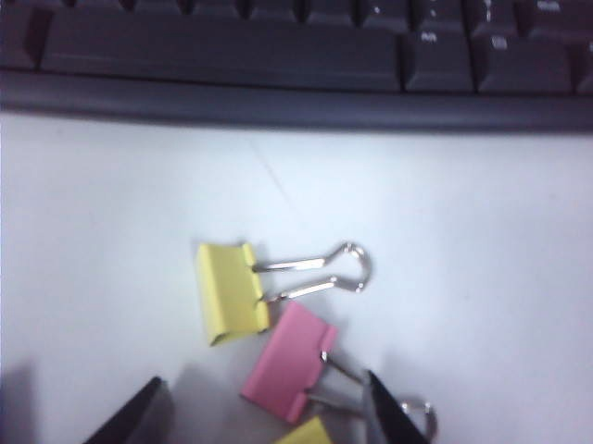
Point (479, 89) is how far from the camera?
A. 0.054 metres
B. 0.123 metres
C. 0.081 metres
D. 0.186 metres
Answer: B
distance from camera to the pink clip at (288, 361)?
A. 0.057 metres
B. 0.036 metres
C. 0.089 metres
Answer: C
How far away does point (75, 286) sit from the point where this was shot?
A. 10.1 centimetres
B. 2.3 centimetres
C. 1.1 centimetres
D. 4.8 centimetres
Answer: A
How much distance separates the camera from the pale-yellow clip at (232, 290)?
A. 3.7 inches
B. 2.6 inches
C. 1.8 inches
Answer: A
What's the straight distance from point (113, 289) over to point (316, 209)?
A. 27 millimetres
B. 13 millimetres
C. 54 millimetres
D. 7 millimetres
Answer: C
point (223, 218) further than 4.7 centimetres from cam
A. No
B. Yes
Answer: B
